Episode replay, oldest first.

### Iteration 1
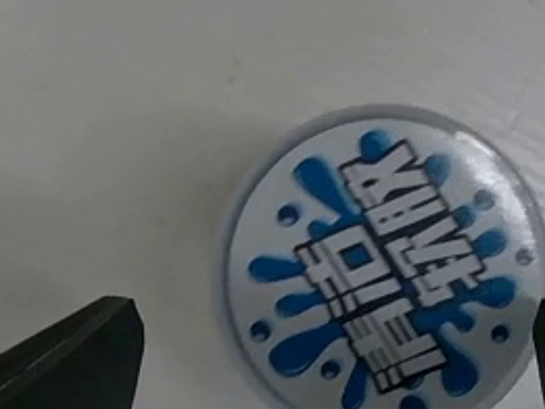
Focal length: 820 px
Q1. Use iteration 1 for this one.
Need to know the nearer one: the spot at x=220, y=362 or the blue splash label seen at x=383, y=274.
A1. Pretty sure it's the blue splash label seen at x=383, y=274.

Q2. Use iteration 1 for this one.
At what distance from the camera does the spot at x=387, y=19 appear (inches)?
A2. The depth is 8.6 inches.


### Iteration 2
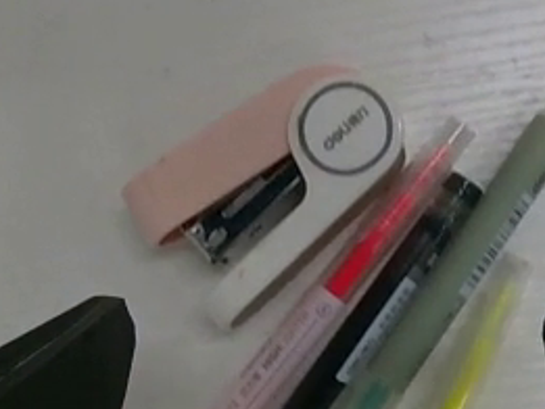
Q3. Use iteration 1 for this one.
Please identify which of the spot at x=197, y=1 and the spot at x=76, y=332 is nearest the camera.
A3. The spot at x=76, y=332 is nearer the lens.


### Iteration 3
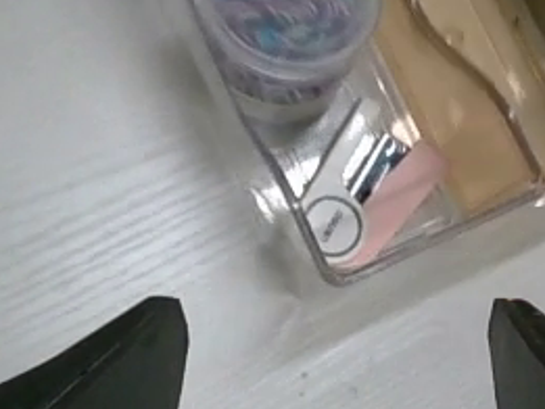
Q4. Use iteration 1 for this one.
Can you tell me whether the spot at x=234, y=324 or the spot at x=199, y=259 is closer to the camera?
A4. The spot at x=234, y=324, by the look of it.

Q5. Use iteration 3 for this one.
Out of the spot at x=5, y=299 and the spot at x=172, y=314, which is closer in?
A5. Should be the spot at x=172, y=314.

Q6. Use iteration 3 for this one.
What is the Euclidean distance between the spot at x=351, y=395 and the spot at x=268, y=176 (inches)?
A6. Looks like 3.4 inches.

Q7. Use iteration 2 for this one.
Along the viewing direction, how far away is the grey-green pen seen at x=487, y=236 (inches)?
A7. 7.5 inches or so.

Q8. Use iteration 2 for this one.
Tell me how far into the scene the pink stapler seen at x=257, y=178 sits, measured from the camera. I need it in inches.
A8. 7.5 inches or so.

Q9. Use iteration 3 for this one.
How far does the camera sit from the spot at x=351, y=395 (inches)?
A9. The depth is 11.5 inches.

